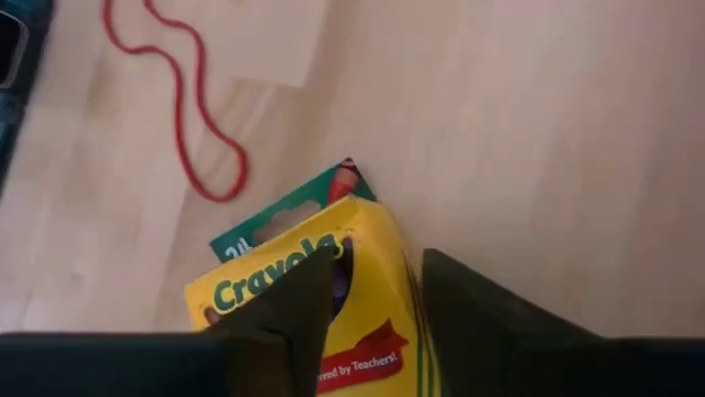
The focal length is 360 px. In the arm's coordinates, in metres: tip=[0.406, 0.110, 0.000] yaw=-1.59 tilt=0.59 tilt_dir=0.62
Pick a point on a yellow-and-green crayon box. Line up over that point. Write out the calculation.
Yellow-and-green crayon box: at (378, 363)
Going straight down, the gripper lands at: (383, 261)
Error right in the picture ≈ 0.002 m
Error up in the picture ≈ -0.027 m
Picture right, in the arm's axes = (cos(yaw), sin(yaw)) = (cos(-1.59), sin(-1.59)) = (-0.019, -1.000)
Picture up, in the arm's axes = (-sin(yaw), cos(yaw)) = (1.000, -0.019)
Move = error right * picture right + error up * picture up = 0.002 * (-0.019, -1.000) + (-0.027) * (1.000, -0.019) = (-0.027, -0.001) m
Target = tip + move = (0.406, 0.110) + (-0.027, -0.001) = (0.379, 0.109) m
Length of the move = sqrt((-0.027)^2 + (-0.001)^2) = 0.027 m
Already lined up (within 0.02 m)? 0.027 >= 0.02, so no
